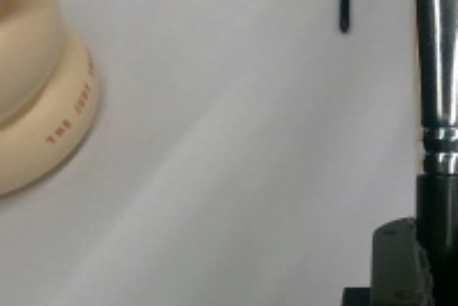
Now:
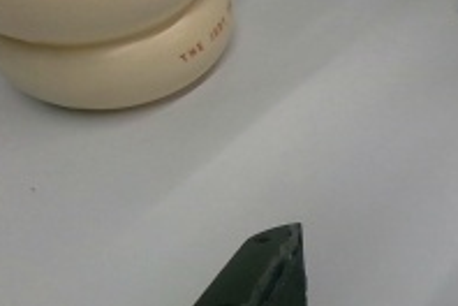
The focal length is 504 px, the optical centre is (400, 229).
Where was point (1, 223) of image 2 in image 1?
out of view
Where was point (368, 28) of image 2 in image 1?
[246, 62]
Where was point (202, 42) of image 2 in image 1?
[68, 118]
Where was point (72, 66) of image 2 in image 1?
out of view
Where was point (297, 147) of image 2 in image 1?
[189, 210]
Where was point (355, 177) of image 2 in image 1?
[251, 234]
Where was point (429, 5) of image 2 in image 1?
[305, 25]
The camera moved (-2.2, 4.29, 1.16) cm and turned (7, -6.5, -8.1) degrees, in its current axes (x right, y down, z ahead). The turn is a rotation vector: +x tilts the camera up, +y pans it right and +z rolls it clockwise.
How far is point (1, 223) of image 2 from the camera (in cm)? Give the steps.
Match in image 1: out of view, so can't triangulate
Depth ≈ 18.6 cm
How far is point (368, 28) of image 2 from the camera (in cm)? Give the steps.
Match in image 1: (246, 62)
Lens distortion: small
With the camera's turn undone = (246, 62) rotated by (-7, 6.5, 8.1) degrees = (330, 116)
Shift in y = 116 - 28 = 88 px
Pixels from centre = 116 - 229 = -113 px
Depth = (focal length · move down - pixels from centre · move ahead) / shift = (504 · 4.29 - (-113) · 1.16) / 88 = (2162.16 - (-131.08)) / 88 = 2293.24 / 88 = 26.1 cm
